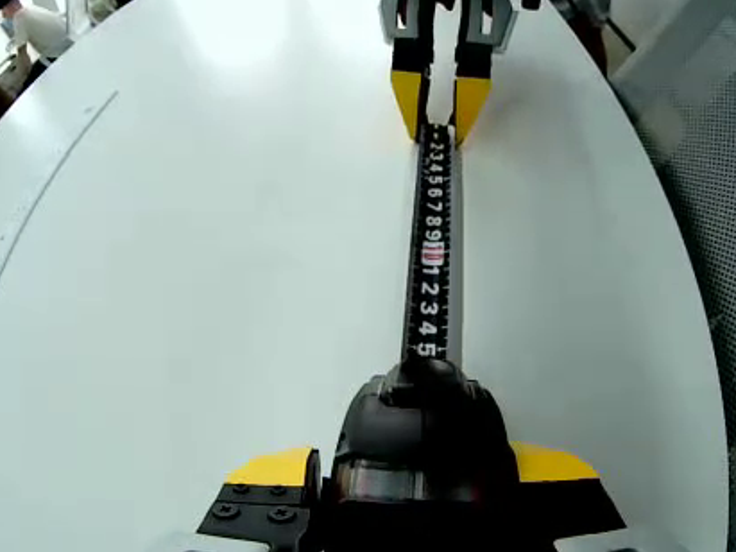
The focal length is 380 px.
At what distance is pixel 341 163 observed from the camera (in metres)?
0.244

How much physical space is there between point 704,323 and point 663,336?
35 millimetres

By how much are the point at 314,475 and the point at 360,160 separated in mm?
199

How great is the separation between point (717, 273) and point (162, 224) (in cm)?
38.5

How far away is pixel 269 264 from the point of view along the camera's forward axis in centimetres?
21.0

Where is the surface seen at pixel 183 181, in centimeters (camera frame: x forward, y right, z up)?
(26.0, -14.3, 6.9)

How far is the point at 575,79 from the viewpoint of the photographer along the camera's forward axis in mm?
279

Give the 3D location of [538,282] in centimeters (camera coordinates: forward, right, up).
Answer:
(18.3, 8.7, -0.4)

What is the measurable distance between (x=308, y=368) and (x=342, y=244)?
7.1cm

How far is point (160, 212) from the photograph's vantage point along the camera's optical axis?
0.247 meters

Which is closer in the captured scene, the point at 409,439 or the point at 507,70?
the point at 409,439

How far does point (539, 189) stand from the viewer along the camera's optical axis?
215 millimetres

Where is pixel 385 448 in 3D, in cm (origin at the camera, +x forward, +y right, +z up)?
(8.0, 0.3, -3.9)

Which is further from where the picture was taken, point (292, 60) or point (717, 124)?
point (292, 60)

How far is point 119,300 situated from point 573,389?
0.269 meters

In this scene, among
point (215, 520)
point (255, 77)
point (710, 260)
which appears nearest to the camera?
point (215, 520)

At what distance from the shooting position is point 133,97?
0.367 m

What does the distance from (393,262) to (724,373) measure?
0.223 metres

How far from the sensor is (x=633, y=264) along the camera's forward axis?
0.591ft

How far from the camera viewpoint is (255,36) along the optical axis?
0.394 metres

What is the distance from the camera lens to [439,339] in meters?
0.172

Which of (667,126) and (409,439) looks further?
(667,126)

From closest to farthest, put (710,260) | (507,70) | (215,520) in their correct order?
(215,520), (710,260), (507,70)
